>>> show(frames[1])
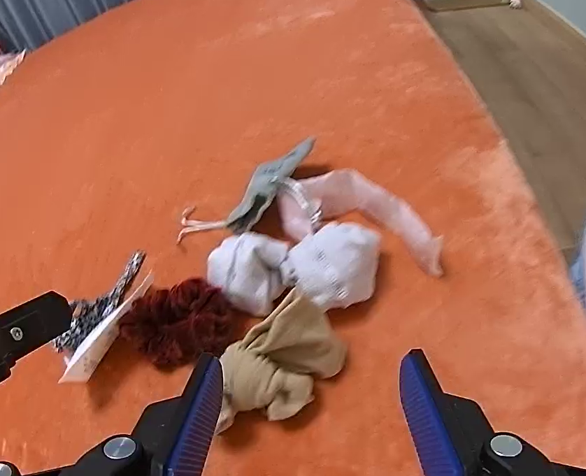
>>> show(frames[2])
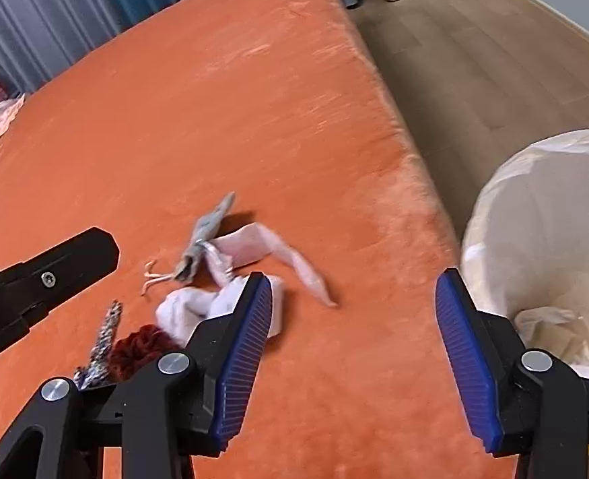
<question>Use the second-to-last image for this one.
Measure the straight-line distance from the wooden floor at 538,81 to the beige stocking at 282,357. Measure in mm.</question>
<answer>Close to 1375 millimetres.</answer>
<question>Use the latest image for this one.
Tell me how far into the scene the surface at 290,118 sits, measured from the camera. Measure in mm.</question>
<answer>It's roughly 536 millimetres from the lens.</answer>
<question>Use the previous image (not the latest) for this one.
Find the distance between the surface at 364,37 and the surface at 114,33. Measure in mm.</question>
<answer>About 851 millimetres.</answer>
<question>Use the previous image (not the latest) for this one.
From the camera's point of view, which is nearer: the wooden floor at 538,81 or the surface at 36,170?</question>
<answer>The surface at 36,170 is closer.</answer>
